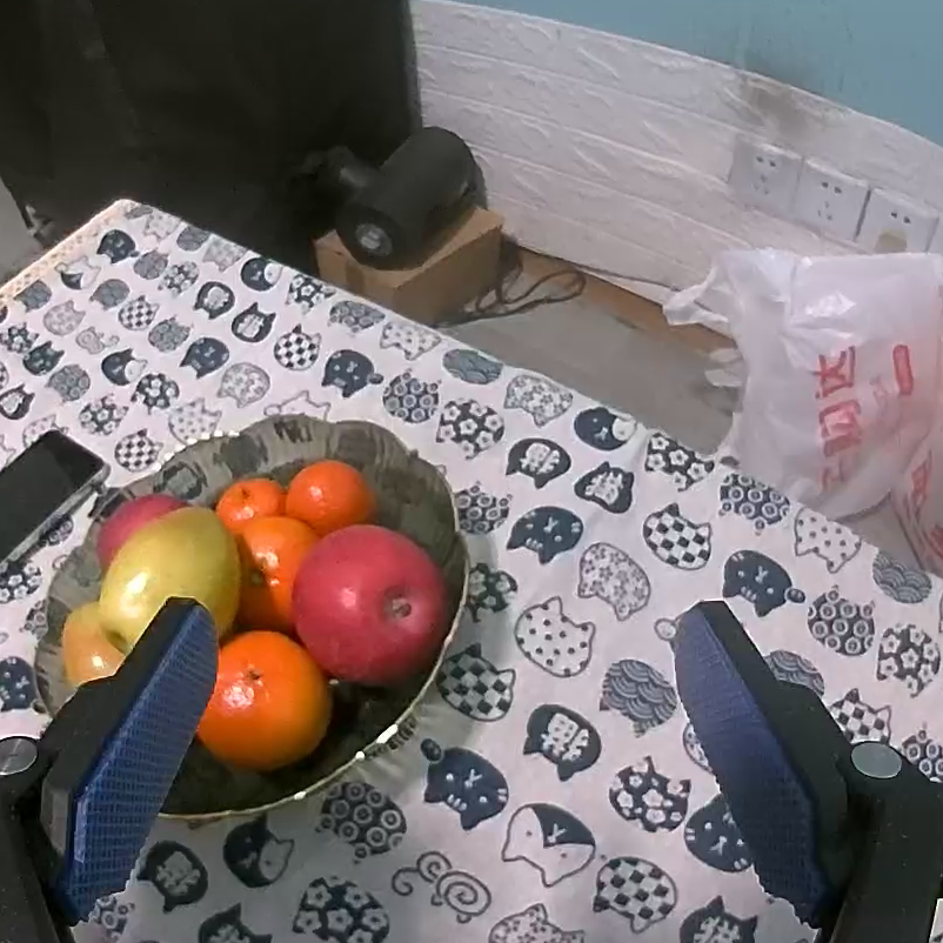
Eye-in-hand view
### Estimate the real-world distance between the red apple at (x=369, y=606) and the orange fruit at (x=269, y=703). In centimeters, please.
6.4 cm

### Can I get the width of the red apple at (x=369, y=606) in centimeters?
7.0 cm

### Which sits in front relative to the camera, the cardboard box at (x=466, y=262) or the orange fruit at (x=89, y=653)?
the orange fruit

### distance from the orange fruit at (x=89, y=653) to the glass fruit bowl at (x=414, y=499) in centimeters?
19.8 cm

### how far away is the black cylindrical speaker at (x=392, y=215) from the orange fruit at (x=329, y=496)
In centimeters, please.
63.8 cm

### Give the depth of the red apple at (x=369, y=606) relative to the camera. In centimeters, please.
30.3 cm

